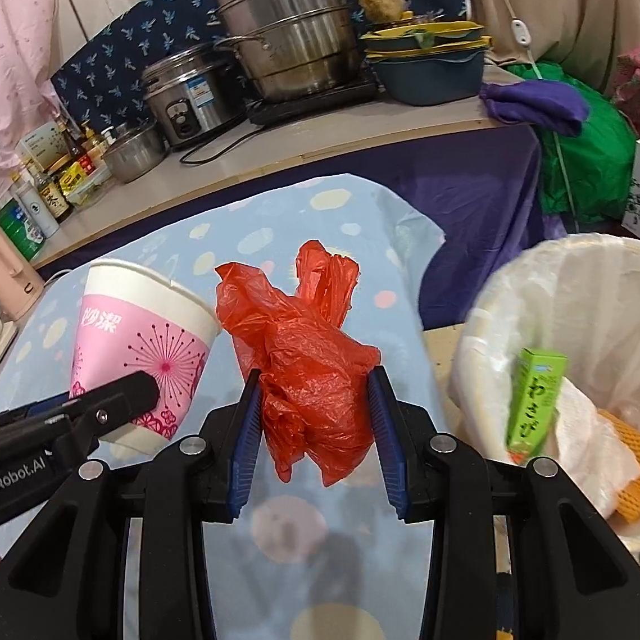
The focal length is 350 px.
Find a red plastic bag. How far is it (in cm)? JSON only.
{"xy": [314, 403], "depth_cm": 10.3}
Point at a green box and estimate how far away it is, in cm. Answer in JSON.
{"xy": [539, 373], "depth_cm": 26.2}
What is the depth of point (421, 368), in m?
0.245
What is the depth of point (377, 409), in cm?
9.8
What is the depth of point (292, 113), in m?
0.655
